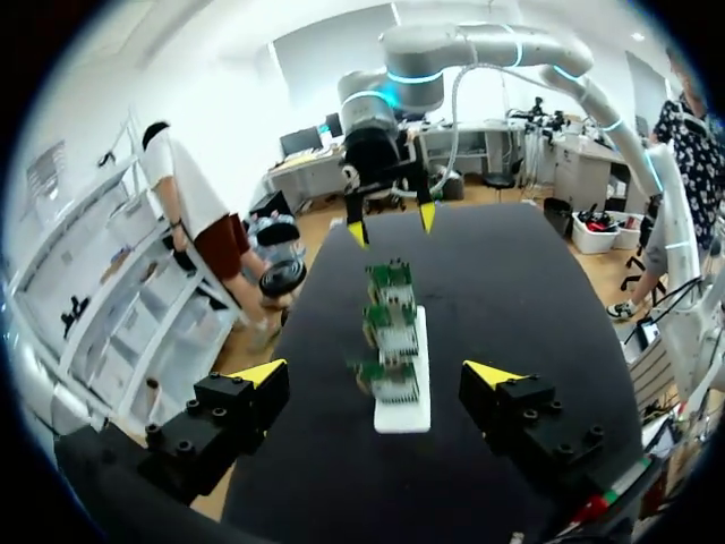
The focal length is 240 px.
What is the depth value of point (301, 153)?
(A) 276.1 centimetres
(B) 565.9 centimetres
A

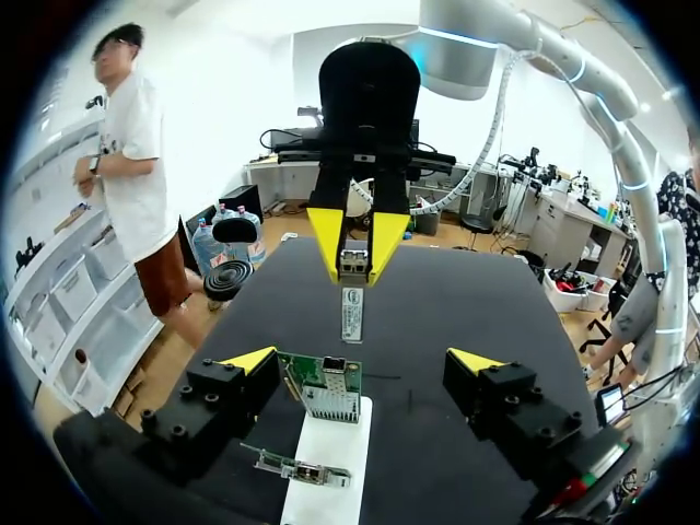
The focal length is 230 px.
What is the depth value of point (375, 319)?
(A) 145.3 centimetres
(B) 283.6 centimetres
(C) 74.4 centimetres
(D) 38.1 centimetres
D

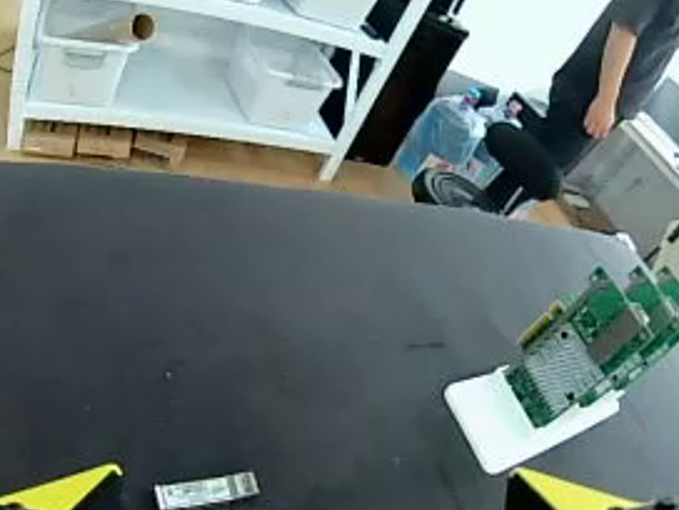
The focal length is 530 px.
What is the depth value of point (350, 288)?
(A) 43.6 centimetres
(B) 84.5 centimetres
A

